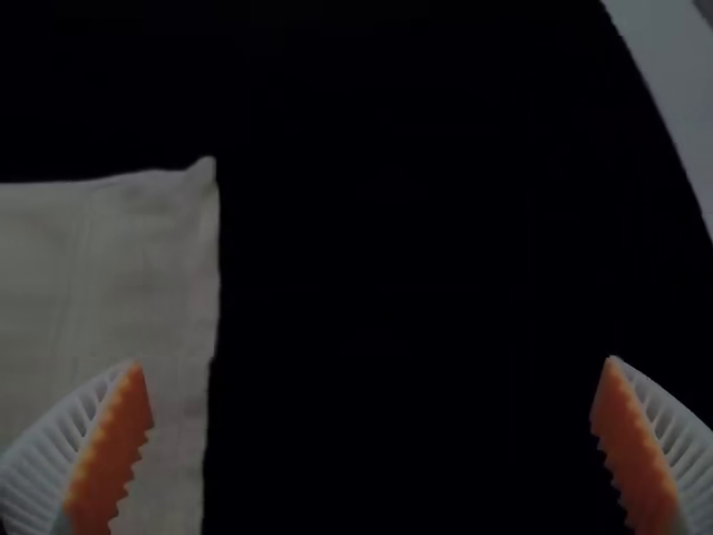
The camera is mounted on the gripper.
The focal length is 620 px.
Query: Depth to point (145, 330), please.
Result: About 29 cm from the camera.
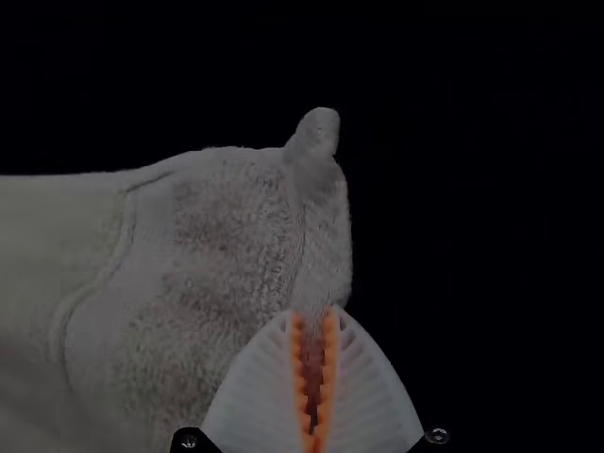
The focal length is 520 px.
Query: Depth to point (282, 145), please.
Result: About 22 cm from the camera.
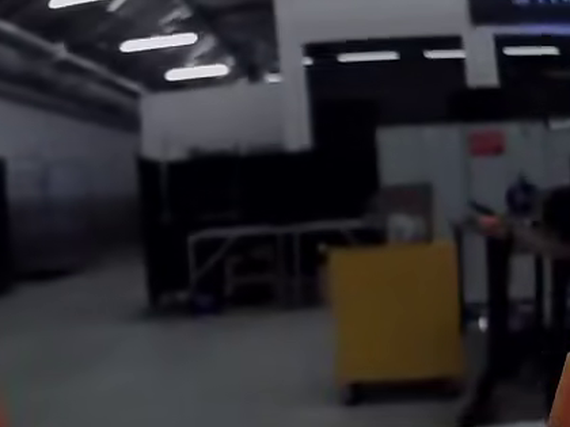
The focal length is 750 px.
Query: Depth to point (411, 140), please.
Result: About 580 cm from the camera.
